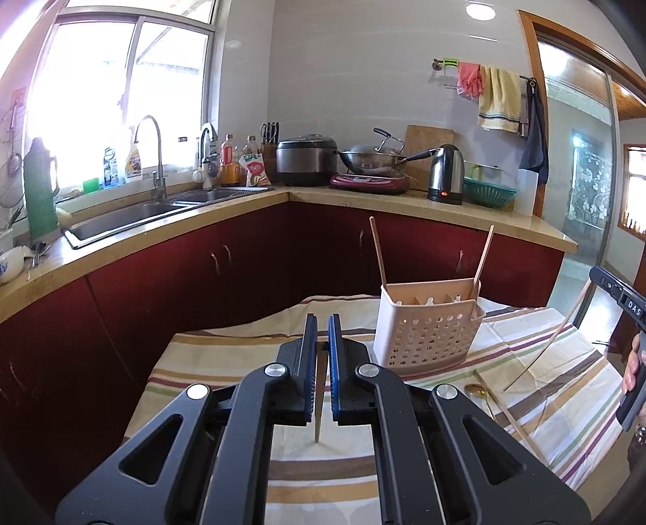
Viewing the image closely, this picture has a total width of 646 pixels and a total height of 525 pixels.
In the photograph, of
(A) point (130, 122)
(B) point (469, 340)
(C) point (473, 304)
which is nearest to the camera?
(C) point (473, 304)

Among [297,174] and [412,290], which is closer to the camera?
[412,290]

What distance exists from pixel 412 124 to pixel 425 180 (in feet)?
1.085

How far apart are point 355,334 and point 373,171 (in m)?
0.733

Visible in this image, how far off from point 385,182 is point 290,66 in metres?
1.169

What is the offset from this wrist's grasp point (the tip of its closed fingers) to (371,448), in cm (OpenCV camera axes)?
(6.2, 20.3, 11.5)

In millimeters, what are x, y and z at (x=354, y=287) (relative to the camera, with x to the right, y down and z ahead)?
(122, 104, 970)

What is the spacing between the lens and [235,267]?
0.767 metres

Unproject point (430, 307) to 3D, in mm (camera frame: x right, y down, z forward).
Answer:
(142, 61, 303)

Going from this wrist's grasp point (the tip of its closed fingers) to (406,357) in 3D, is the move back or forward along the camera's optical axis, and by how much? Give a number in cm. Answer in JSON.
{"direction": "forward", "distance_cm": 21.2}

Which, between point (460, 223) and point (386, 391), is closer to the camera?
point (386, 391)

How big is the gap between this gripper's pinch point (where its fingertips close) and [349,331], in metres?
0.377

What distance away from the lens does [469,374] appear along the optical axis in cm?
34.5

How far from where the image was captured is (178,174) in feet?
3.396

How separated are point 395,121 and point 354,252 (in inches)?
32.09

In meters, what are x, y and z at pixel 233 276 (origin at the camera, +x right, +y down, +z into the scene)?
(-0.289, 0.052, 0.765)

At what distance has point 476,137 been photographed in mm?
985

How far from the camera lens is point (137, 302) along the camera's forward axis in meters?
0.460

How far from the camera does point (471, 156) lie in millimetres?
1038

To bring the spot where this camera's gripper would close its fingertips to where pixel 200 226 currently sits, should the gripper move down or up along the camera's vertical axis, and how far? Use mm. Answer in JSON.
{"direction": "up", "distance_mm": 126}

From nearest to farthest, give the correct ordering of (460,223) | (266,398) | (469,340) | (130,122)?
(266,398) < (469,340) < (460,223) < (130,122)

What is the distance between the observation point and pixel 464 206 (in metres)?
0.822

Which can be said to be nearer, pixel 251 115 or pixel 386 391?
pixel 386 391

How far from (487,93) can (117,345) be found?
1682 mm

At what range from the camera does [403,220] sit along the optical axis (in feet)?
2.594

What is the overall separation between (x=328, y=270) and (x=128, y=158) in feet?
3.410

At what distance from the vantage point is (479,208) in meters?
0.828
